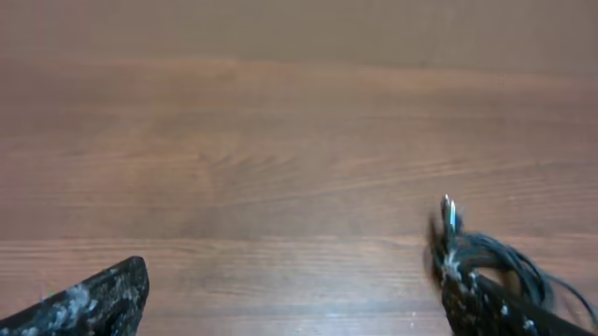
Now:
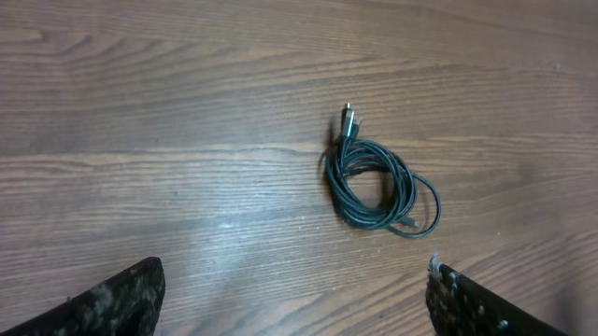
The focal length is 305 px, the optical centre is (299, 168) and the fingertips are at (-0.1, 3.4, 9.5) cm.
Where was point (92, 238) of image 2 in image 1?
[211, 314]
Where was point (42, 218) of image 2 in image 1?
[175, 291]
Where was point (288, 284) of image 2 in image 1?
out of view
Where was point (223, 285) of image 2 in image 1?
out of view
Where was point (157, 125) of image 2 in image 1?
[272, 218]
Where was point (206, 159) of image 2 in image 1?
[312, 247]
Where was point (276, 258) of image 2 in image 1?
out of view
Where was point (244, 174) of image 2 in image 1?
[348, 263]
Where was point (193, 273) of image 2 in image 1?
out of view
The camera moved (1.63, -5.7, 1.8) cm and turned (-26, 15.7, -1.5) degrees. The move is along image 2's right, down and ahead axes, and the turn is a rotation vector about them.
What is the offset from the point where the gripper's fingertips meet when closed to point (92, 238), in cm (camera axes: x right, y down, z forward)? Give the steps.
Match in image 1: (211, 314)
Lens distortion: small
With the camera's turn undone = (211, 314) rotated by (26, -15.7, 1.5) degrees = (122, 169)
Disparity in y = 169 - 238 = -69 px
Pixels from centre = 169 - 168 = 1 px
Depth = (focal length * move down - pixels from centre * move ahead) / disparity = (305 * (-5.7) - 1 * 1.8) / (-69) = (-1738.5 - 1.8) / (-69) = -1740.3 / (-69) = 25.2 cm
Right of the camera: about -17.4 cm
Down from the camera: about 5.9 cm
Offset = (right, down, depth) - fingertips = (-17.4, 5.9, 25.2) - (-0.1, 3.4, 9.5) = (-17.3, 2.5, 15.7) cm
Between the fingers? no
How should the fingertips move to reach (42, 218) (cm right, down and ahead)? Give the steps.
Match in image 1: (175, 291)
Lens distortion: small
With the camera's turn undone = (175, 291) rotated by (26, -15.7, 1.5) degrees = (75, 149)
Disparity in y = 149 - 218 = -69 px
Pixels from centre = 149 - 168 = -19 px
Depth = (focal length * move down - pixels from centre * move ahead) / disparity = (305 * (-5.7) - (-19) * 1.8) / (-69) = (-1738.5 - (-34.2)) / (-69) = -1704.3 / (-69) = 24.7 cm
Right of the camera: about -21.2 cm
Down from the camera: about 4.2 cm
Offset = (right, down, depth) - fingertips = (-21.2, 4.2, 24.7) - (-0.1, 3.4, 9.5) = (-21.1, 0.8, 15.2) cm
Between the fingers? no
